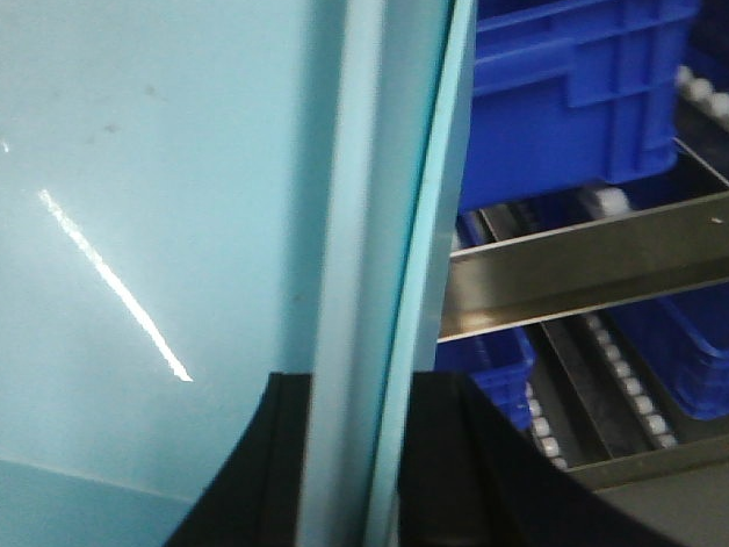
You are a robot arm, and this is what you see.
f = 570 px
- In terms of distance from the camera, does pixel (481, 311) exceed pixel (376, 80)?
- yes
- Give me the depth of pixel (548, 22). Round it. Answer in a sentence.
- The camera sees pixel (548, 22) at a depth of 37 cm.
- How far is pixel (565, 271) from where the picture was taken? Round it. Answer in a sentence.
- The z-distance from the camera to pixel (565, 271) is 46 cm.
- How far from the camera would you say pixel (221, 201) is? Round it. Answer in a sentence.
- Measured from the camera, pixel (221, 201) is 19 cm away.
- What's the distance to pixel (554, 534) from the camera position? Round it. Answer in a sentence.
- Pixel (554, 534) lies at roughly 7 cm from the camera.
